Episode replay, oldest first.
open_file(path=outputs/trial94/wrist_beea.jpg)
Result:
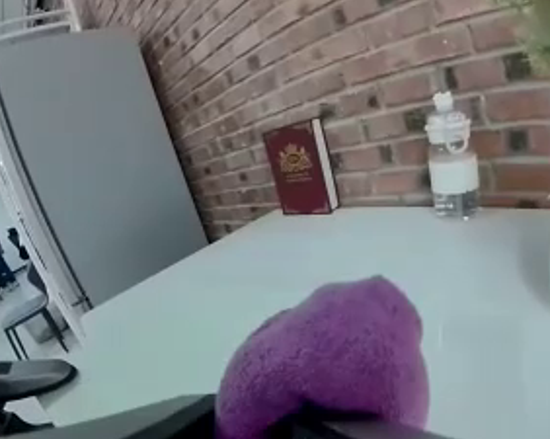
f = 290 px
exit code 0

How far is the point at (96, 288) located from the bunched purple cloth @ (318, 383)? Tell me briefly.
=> 95.1 centimetres or so.
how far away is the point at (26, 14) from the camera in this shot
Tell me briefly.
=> 154.5 centimetres or so.
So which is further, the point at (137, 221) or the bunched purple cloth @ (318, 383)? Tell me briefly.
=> Probably the point at (137, 221).
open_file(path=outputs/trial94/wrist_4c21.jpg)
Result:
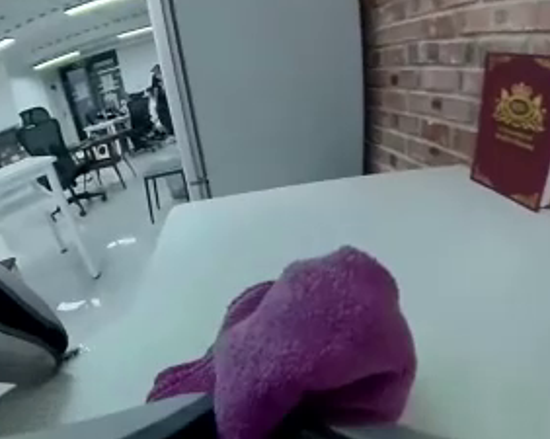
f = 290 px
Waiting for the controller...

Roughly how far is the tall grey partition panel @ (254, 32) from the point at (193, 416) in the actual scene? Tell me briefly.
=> Somewhere around 84.4 centimetres.
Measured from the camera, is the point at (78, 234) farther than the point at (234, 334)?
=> yes
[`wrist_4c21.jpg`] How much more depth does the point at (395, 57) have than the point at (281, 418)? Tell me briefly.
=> Close to 67.0 centimetres.
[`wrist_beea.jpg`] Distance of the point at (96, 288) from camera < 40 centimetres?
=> no
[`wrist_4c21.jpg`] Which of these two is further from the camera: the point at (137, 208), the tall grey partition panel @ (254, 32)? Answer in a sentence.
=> That's the point at (137, 208).
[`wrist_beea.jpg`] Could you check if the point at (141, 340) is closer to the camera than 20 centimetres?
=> no
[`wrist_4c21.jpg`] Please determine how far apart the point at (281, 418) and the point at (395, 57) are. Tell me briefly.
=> About 89.9 centimetres, straight-line.
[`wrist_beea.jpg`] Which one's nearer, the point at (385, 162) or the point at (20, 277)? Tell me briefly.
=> The point at (385, 162), I think.
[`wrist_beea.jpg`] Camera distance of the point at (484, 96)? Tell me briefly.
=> Roughly 43.8 centimetres from the viewpoint.
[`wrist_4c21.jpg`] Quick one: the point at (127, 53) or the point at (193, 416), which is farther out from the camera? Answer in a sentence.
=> The farther one is the point at (127, 53).
